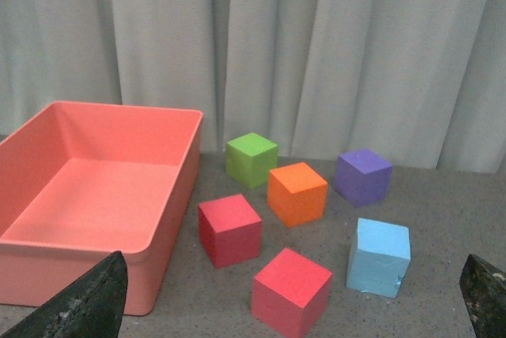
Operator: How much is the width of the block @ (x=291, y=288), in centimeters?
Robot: 8
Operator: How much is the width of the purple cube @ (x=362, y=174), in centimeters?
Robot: 8
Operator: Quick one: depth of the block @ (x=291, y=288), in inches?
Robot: 16
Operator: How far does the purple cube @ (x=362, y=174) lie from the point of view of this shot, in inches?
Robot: 23
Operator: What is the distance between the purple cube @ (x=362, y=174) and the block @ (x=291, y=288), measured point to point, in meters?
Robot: 0.26
